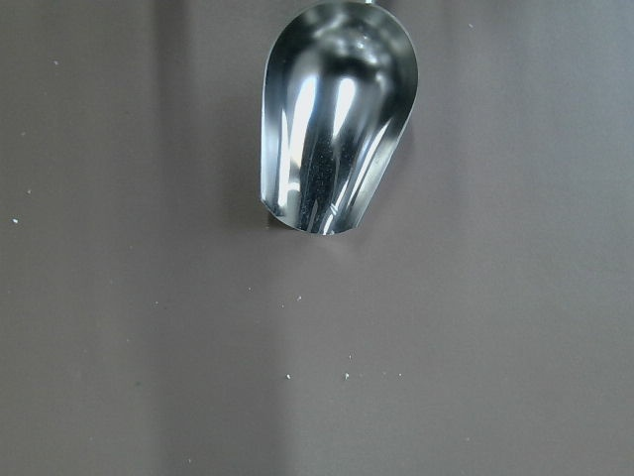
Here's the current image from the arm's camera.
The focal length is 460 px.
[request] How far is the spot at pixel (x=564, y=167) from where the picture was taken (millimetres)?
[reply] approximately 318 millimetres
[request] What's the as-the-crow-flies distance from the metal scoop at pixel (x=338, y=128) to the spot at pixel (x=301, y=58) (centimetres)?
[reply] approximately 5.1 centimetres
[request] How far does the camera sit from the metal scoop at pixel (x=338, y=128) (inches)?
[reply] approximately 11.8 inches
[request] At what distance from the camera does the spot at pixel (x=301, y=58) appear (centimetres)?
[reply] approximately 29.6 centimetres
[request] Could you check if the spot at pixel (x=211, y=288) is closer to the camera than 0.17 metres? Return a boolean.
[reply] false
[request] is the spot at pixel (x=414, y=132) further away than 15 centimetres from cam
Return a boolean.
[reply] true
